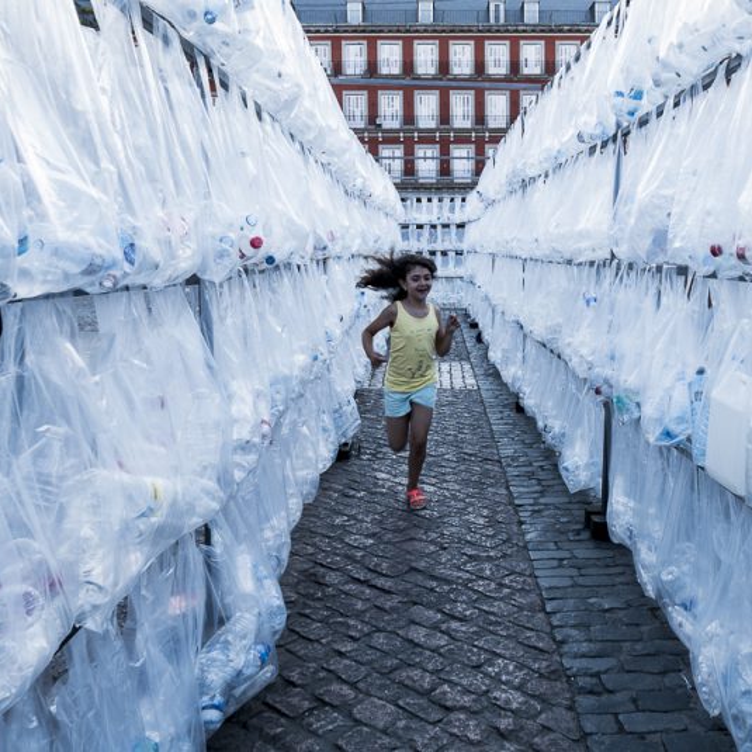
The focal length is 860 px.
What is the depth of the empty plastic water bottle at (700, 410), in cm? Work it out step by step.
Endpoints: (700, 366), (699, 467)
Real size ≈ 35.4 cm
Apparent size = √((700 - 699)² + (467 - 366)²) = 101 px
Distance = focal length · real size / apparent size = 860 · 35.4 / 101 = 301.4 cm
